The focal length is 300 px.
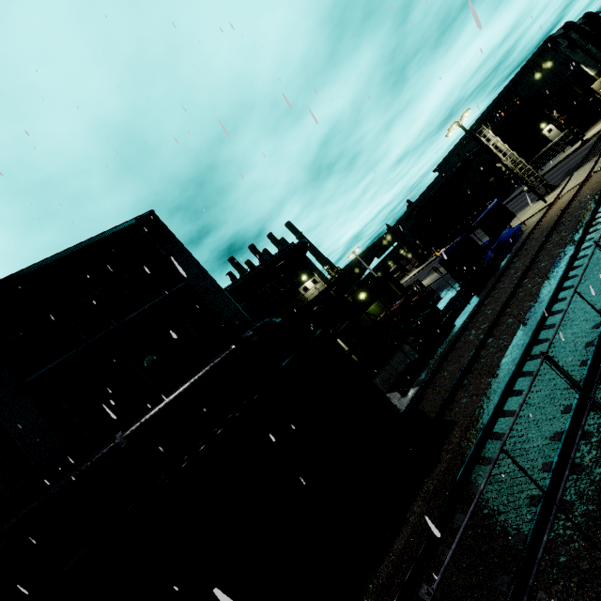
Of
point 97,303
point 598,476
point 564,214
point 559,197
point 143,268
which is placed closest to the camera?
point 598,476

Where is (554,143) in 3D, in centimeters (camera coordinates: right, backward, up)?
(3873, -4581, 2398)

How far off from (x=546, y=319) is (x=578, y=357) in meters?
2.84

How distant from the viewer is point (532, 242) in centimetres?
1841

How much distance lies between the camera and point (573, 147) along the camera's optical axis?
3794 cm

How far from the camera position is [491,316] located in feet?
45.8

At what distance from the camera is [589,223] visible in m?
13.8

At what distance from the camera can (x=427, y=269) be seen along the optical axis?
174 feet

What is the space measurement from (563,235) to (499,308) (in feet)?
19.6

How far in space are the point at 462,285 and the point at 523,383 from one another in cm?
1698

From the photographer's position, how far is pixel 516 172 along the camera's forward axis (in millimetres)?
26562

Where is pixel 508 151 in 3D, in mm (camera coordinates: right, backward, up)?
(18267, -26391, 13072)

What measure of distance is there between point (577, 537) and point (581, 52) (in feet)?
301

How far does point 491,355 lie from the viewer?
11148 mm

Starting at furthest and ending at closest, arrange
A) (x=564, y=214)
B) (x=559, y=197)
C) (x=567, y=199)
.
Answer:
(x=559, y=197)
(x=567, y=199)
(x=564, y=214)

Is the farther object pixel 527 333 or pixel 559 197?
pixel 559 197

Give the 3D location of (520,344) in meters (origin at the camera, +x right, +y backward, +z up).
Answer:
(7.53, -10.28, -1.49)

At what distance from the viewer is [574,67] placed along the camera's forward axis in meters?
54.9

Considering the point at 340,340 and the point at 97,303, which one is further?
the point at 340,340

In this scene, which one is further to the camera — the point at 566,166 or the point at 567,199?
the point at 566,166

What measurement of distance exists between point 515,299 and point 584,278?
10.1ft

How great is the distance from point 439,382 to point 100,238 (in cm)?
1634

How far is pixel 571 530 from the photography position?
15.6 feet
